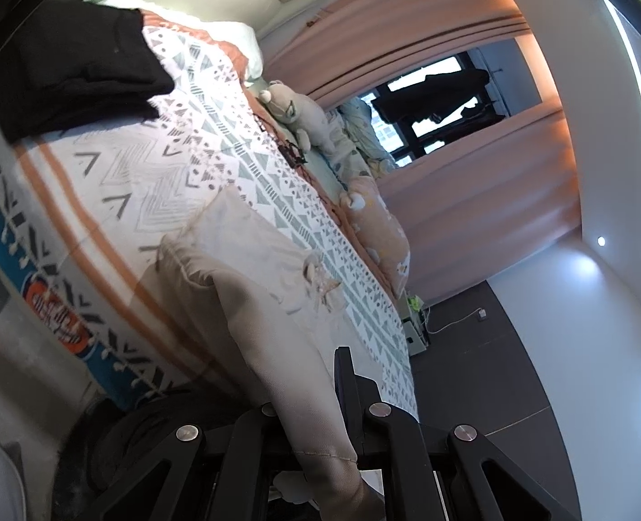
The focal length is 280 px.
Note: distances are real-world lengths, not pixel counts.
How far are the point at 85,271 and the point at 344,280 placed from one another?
33.00 inches

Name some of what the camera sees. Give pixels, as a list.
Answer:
- folded black garment (77, 58)

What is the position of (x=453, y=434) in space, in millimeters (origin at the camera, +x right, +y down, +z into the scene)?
(38, 49, 61)

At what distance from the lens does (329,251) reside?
0.978 meters

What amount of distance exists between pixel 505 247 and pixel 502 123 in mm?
1080

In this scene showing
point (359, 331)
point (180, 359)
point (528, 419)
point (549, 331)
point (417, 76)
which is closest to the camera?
point (180, 359)

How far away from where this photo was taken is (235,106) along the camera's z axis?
833mm

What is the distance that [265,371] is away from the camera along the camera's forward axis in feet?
0.258

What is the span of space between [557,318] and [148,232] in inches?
98.48

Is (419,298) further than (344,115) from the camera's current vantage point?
Yes

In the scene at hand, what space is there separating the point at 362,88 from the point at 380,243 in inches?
40.56

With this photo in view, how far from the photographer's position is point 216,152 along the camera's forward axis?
58.9 cm

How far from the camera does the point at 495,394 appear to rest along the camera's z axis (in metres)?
1.477

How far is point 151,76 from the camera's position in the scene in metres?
0.308

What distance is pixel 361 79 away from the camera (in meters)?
1.504

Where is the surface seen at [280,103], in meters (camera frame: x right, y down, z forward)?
(-0.190, -0.762, 1.179)

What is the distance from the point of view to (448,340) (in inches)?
80.79

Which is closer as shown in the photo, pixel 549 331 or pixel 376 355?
pixel 376 355
